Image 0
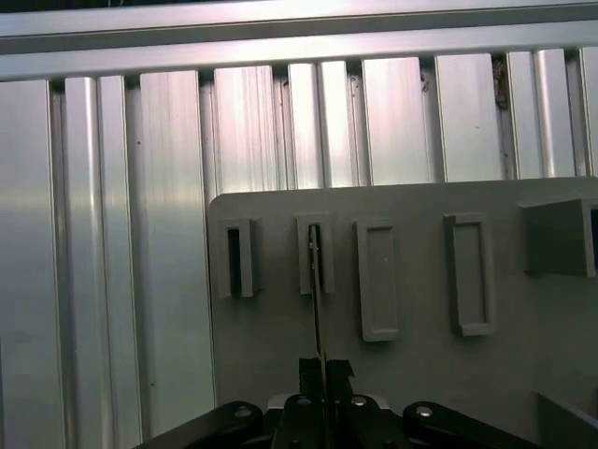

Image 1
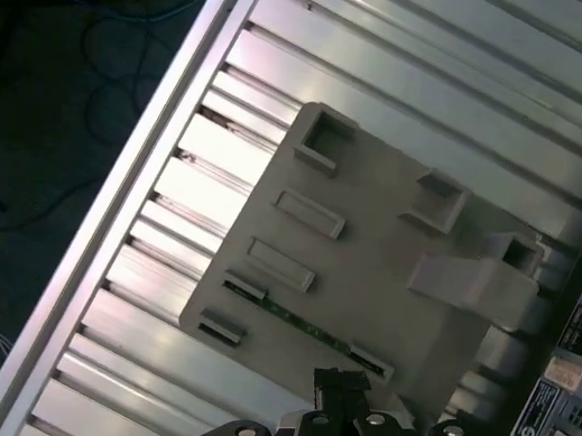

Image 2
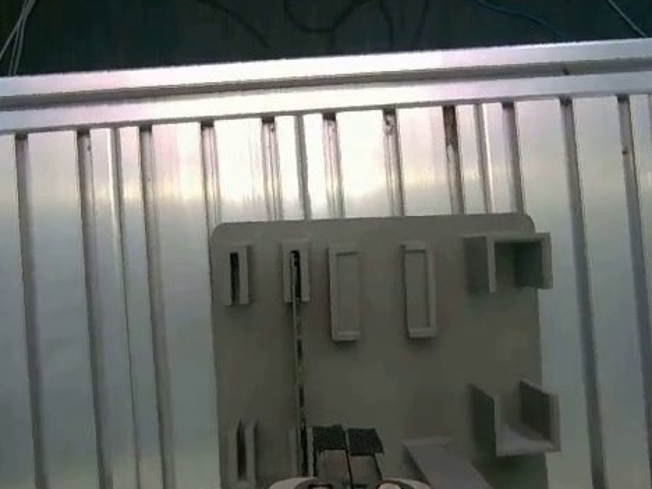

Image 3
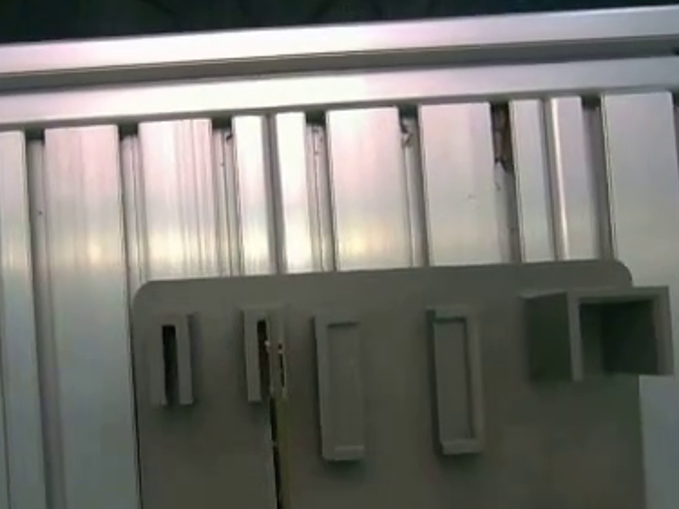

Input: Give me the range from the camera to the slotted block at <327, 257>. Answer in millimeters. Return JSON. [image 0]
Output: {"result_mm": 168}
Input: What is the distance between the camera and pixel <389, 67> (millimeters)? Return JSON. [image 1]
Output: {"result_mm": 360}
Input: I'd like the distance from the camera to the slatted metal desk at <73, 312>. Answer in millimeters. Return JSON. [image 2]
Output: {"result_mm": 346}
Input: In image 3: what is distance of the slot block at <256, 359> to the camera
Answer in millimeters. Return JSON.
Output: {"result_mm": 277}
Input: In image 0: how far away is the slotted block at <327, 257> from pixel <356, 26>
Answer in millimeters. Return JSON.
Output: {"result_mm": 129}
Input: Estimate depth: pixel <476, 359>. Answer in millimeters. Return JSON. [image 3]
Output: {"result_mm": 289}
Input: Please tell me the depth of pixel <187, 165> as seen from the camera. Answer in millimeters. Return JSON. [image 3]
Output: {"result_mm": 303}
